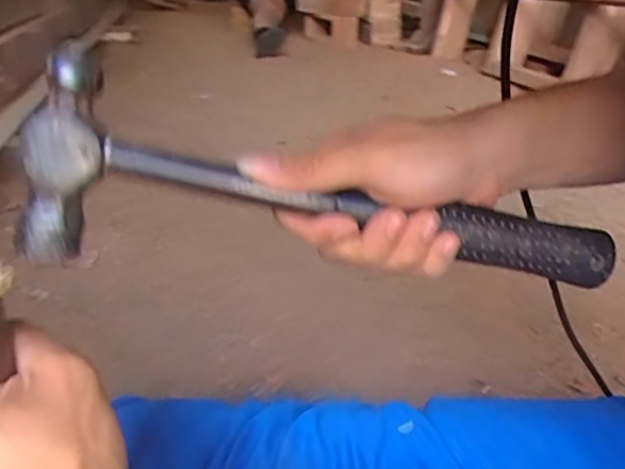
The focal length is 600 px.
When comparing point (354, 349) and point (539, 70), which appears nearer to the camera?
point (354, 349)

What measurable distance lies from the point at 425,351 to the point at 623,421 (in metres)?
0.32

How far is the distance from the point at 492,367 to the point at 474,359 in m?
0.02

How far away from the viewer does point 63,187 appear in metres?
0.28

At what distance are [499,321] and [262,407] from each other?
42.0 centimetres

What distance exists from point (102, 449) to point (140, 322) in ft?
1.86

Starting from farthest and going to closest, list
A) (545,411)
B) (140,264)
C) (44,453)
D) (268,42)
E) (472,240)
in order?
(268,42)
(140,264)
(545,411)
(472,240)
(44,453)

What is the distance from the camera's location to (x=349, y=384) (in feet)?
2.17

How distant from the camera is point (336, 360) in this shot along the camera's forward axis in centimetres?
69.4

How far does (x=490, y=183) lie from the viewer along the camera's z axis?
0.31 m

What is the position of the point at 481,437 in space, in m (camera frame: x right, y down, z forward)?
(0.109, 0.130, 0.384)

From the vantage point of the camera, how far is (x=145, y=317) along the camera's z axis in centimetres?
78.1

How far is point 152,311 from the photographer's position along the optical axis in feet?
2.59

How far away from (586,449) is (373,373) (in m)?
0.32

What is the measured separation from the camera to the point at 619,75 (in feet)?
1.11

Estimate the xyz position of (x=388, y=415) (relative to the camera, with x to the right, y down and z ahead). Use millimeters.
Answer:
(52, 123, 411)

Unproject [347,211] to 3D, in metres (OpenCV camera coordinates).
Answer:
(0.018, -0.012, 0.305)

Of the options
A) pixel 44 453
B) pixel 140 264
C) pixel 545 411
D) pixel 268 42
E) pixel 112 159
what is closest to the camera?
pixel 44 453

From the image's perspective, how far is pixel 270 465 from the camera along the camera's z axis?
37.0 centimetres

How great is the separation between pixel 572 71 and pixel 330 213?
180.8cm

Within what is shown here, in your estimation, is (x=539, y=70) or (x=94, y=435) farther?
(x=539, y=70)

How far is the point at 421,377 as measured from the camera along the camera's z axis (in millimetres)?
670
